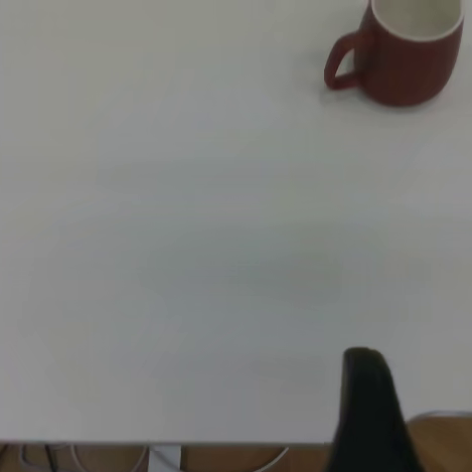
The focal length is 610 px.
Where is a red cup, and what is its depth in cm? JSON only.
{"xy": [406, 42], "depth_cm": 50.5}
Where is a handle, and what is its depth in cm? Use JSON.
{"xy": [347, 42], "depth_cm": 52.6}
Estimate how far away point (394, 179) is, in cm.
54.9
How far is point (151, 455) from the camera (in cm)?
126.7
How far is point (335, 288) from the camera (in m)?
0.51
